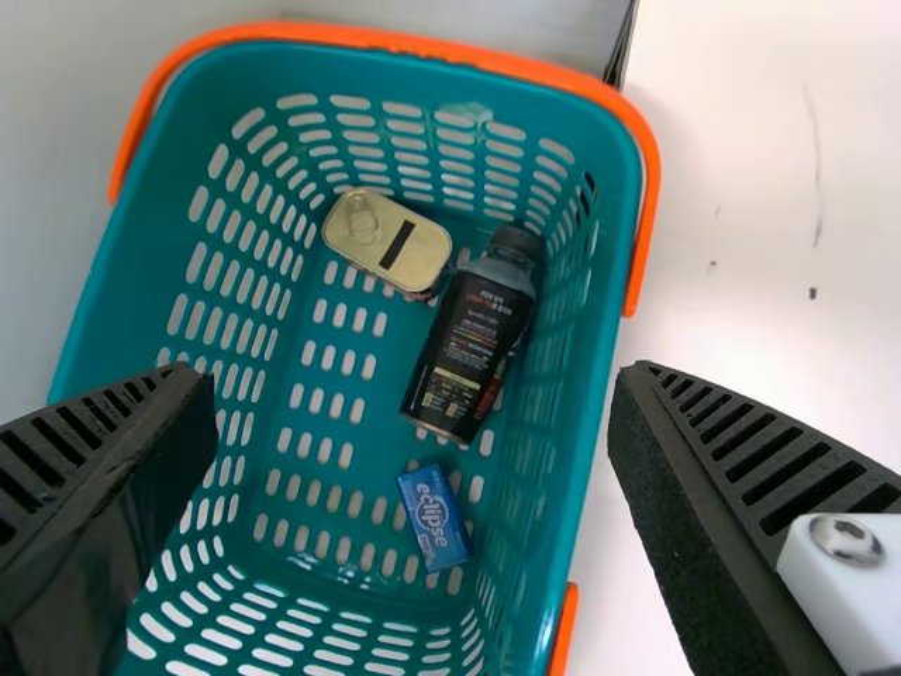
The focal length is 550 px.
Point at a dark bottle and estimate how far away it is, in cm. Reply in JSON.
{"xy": [472, 340], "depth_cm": 39.2}
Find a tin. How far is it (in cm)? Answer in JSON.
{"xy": [387, 240], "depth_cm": 42.9}
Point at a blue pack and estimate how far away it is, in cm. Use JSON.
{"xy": [434, 517], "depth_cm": 41.5}
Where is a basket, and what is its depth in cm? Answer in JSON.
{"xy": [104, 304], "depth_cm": 27.4}
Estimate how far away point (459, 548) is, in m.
0.41
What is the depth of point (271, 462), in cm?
45.4
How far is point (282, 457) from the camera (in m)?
0.45
